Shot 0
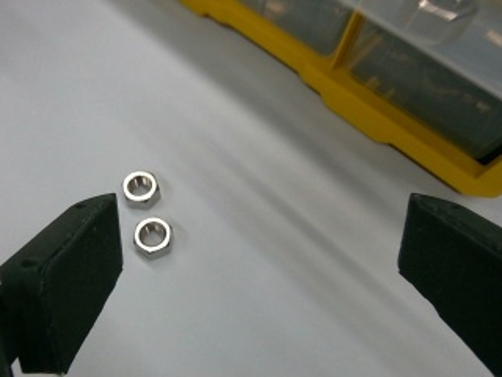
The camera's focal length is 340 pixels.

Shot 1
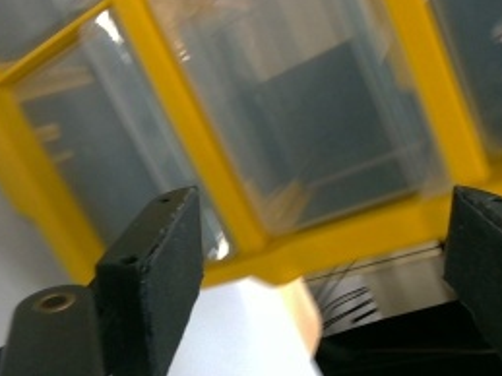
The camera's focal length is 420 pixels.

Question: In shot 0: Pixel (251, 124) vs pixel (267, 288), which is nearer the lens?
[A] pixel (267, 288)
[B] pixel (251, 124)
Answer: A

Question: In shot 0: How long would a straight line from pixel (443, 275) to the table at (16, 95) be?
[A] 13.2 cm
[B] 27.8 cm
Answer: B

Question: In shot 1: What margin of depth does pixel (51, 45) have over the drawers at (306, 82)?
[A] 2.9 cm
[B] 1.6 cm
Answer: A

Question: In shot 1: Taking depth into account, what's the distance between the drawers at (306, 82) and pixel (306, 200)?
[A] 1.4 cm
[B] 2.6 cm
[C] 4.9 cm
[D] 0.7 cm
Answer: C

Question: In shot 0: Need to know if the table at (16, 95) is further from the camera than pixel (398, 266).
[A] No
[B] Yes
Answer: B

